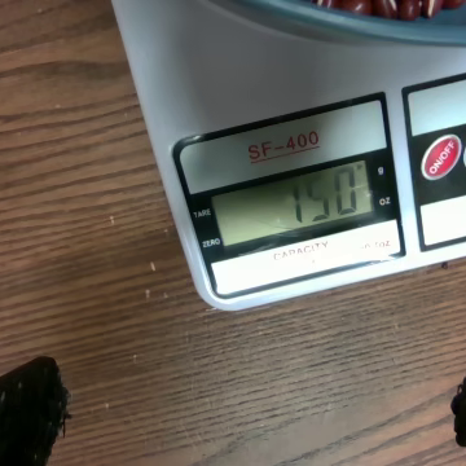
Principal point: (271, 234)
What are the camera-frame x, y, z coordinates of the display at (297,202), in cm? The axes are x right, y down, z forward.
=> (0.9, -1.1, 13.9)
